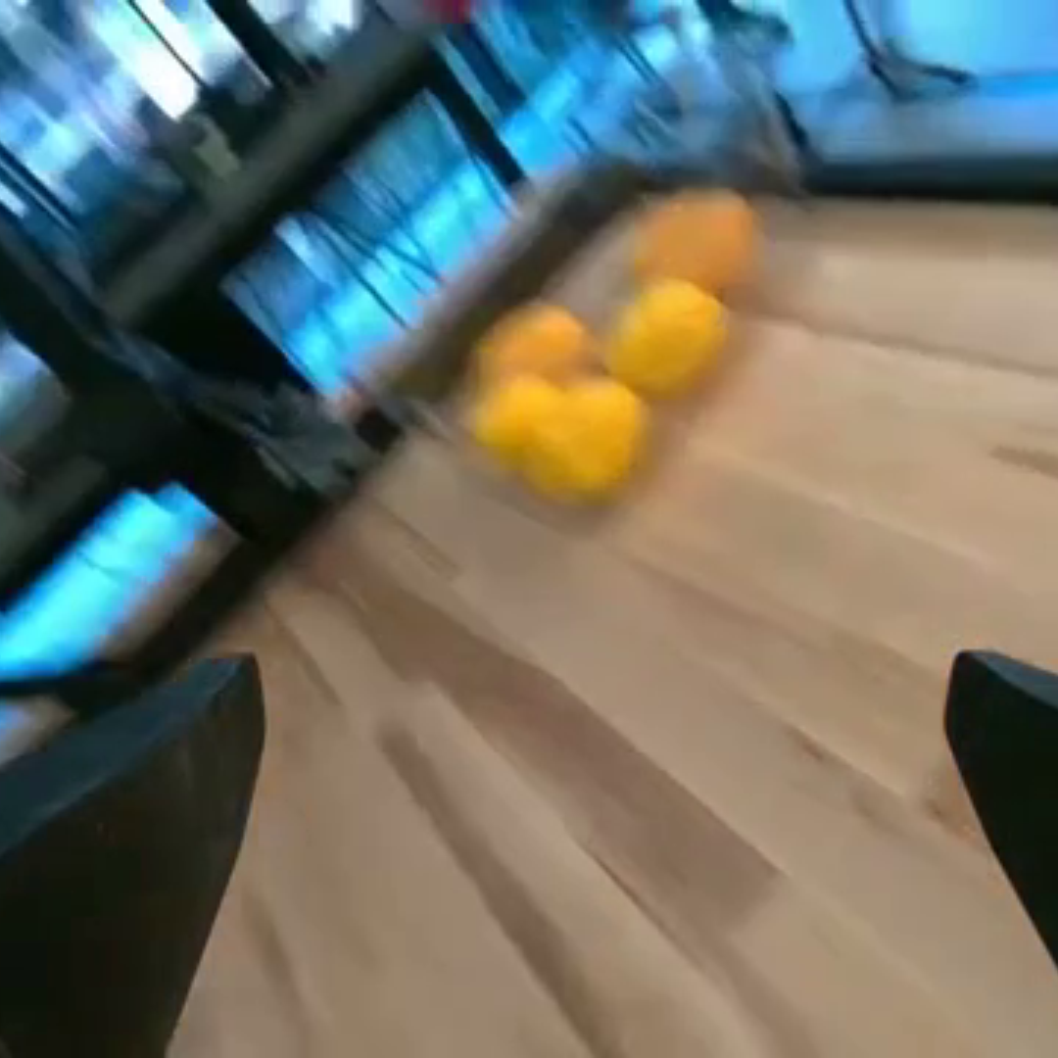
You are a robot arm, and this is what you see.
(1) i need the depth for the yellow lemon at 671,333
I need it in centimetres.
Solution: 50.6
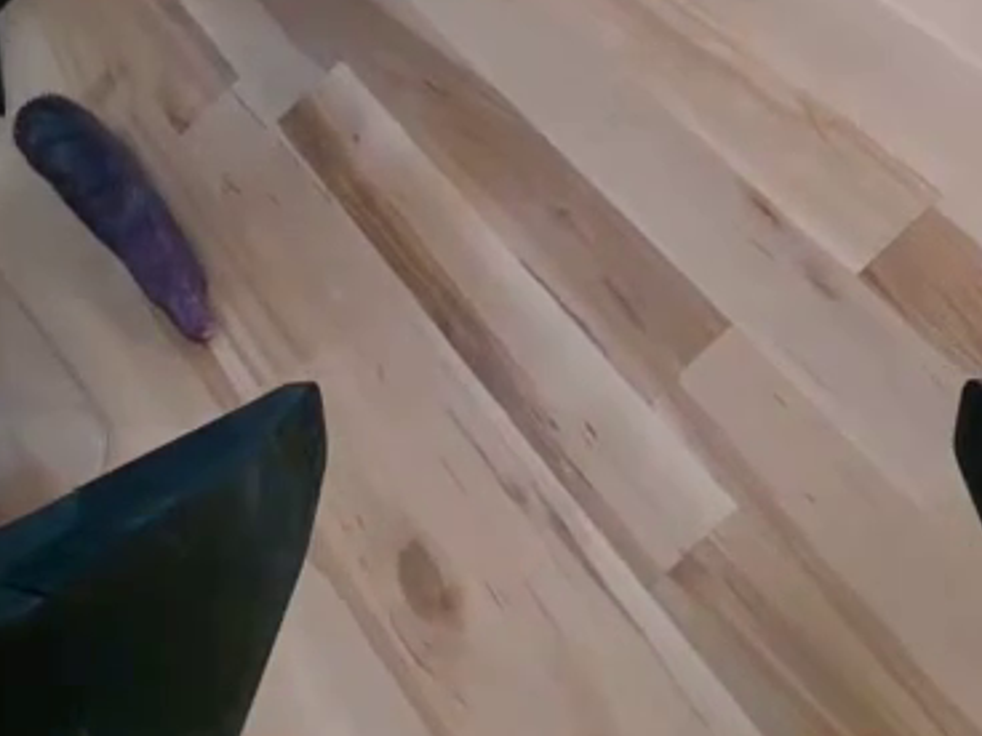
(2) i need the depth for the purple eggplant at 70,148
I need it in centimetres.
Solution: 41.4
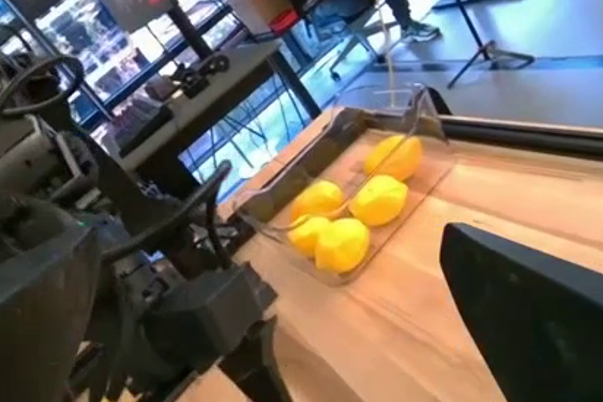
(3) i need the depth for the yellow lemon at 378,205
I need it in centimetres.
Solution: 55.5
